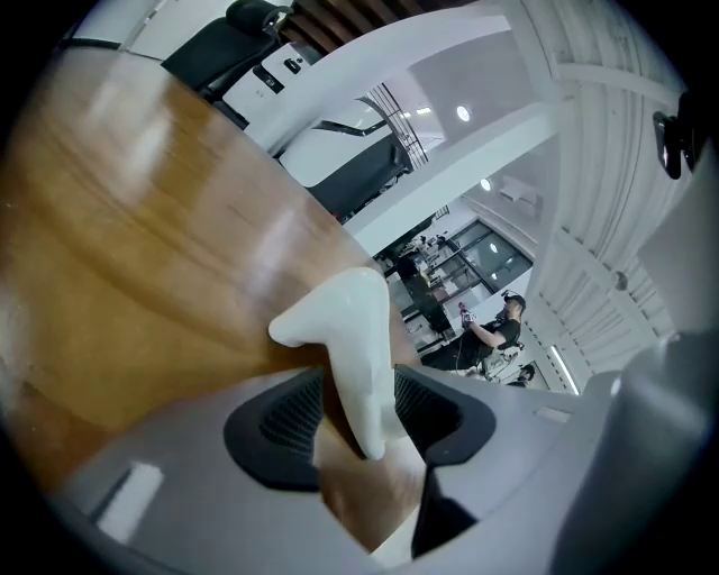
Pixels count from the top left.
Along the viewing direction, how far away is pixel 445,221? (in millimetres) approximately 6426 mm
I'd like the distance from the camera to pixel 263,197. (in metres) approximately 0.207 m
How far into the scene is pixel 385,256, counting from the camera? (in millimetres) approximately 2093 mm
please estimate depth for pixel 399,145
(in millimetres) approximately 999 mm
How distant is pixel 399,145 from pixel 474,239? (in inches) approximately 258.3 in
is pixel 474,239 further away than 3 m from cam yes
